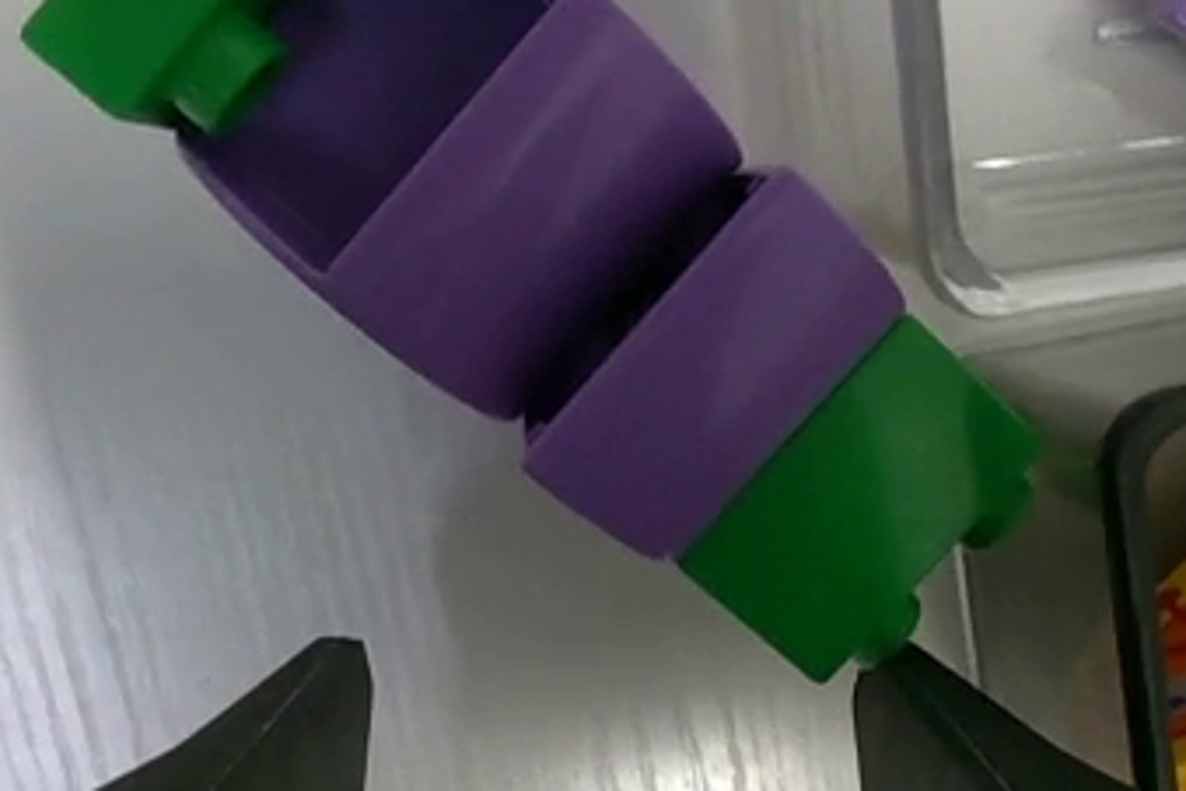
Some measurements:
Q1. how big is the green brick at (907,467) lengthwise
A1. Approximately 1.2 inches.

